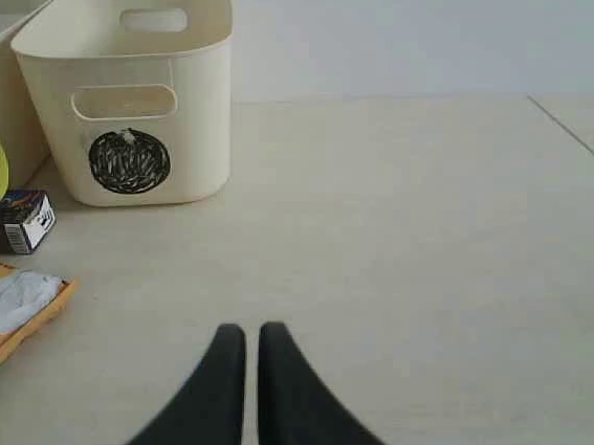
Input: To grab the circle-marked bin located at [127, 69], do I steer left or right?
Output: left
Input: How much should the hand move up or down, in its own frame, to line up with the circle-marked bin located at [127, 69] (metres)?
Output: up by 0.043
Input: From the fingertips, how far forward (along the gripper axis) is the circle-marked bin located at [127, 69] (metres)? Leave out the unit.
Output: 0.301
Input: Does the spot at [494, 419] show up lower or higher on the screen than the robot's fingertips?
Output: lower
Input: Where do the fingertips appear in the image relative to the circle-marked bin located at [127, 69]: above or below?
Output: below
